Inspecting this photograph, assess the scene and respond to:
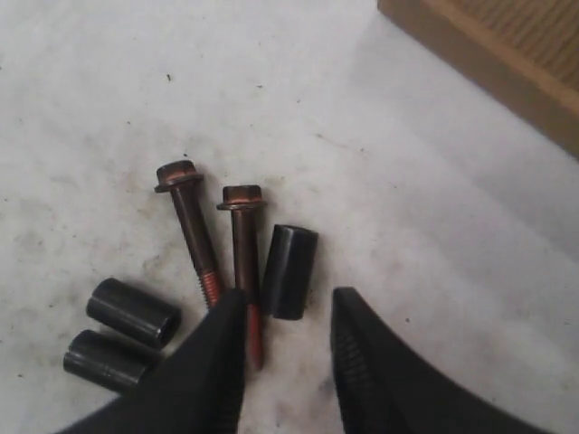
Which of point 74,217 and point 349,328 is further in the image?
point 74,217

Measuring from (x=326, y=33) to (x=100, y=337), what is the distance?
158 millimetres

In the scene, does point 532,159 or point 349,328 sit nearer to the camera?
point 349,328

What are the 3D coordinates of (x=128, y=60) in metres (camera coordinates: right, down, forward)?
(-0.073, -0.063, 0.204)

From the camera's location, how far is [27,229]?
20.9 cm

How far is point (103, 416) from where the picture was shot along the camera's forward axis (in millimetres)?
63

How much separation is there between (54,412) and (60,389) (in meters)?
0.011

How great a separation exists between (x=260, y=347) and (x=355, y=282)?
4.6cm

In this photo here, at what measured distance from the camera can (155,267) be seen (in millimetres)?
194

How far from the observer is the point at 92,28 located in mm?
209

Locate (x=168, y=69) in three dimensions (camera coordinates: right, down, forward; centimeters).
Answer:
(-5.4, -5.7, 20.0)

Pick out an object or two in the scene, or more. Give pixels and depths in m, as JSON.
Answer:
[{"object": "sleeve", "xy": [289, 269], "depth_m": 0.167}, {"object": "loose bolt", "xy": [242, 249], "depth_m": 0.177}]

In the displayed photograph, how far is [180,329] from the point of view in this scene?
190mm

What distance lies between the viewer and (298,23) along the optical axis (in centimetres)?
18.9

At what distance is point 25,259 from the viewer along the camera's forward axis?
0.682 feet

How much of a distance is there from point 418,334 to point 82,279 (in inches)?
5.74

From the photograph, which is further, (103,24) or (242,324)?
(103,24)

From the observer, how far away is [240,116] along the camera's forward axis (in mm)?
191
